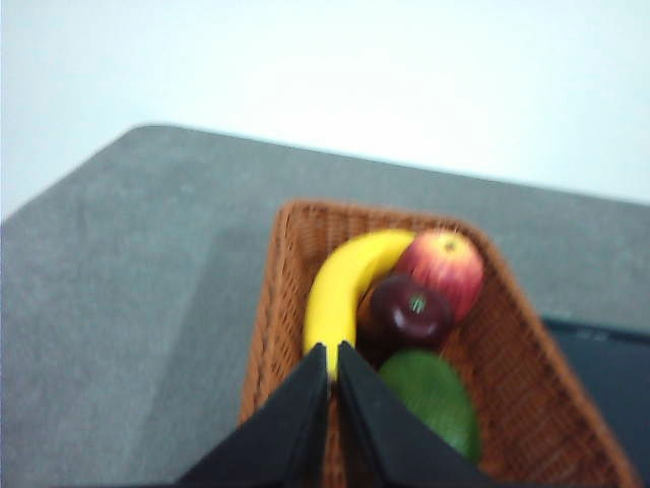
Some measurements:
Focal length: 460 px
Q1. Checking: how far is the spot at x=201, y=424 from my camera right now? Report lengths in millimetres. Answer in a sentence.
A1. Relative to the camera, the spot at x=201, y=424 sits at a depth of 279 mm.

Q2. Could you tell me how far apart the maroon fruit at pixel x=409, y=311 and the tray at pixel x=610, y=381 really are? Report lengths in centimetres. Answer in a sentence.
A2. Between the maroon fruit at pixel x=409, y=311 and the tray at pixel x=610, y=381, the distance is 20.0 cm.

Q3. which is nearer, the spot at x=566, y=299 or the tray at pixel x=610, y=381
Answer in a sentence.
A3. Between the spot at x=566, y=299 and the tray at pixel x=610, y=381, the lens is nearest to the tray at pixel x=610, y=381.

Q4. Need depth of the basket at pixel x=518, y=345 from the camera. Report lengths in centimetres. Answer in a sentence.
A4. In this image, the depth of the basket at pixel x=518, y=345 is roughly 32.0 cm.

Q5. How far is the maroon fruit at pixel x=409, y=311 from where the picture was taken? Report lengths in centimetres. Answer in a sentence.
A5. The maroon fruit at pixel x=409, y=311 sits 30.1 cm from the camera.

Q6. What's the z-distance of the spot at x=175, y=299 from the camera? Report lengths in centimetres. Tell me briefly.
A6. The spot at x=175, y=299 sits 37.2 cm from the camera.

